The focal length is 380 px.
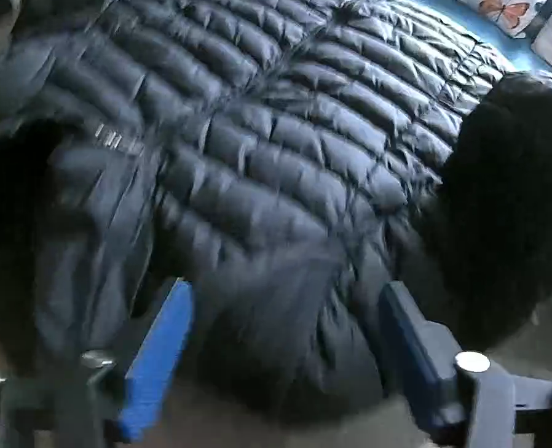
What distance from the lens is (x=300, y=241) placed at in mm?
219

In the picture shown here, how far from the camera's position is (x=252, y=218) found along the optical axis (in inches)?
8.67

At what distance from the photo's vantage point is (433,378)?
7.2cm

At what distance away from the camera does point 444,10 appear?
3.743ft

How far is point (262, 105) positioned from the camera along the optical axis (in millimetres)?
281

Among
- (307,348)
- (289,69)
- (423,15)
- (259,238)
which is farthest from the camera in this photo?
(423,15)

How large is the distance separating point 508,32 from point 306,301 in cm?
157.2

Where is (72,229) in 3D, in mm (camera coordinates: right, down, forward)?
(-112, 5, 187)

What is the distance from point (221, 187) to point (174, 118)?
76 mm

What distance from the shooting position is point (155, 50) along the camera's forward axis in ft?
0.98

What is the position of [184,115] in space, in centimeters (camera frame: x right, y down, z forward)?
(-6.9, -8.0, 26.8)

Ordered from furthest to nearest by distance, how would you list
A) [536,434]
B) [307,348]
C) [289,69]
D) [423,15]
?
1. [423,15]
2. [289,69]
3. [307,348]
4. [536,434]

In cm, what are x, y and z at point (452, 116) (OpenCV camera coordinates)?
(15.5, -9.1, 29.4)

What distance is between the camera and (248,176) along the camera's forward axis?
0.786 feet

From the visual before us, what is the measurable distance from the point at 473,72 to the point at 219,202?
30.5 cm

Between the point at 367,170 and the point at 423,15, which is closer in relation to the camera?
the point at 367,170

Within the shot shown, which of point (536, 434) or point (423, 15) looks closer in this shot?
point (536, 434)

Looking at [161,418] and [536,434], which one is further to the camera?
[161,418]

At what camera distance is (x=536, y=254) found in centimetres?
15.8

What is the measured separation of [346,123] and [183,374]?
0.21 metres

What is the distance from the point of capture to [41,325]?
168 millimetres

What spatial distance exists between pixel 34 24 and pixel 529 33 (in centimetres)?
168.8

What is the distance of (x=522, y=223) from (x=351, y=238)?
0.10 m
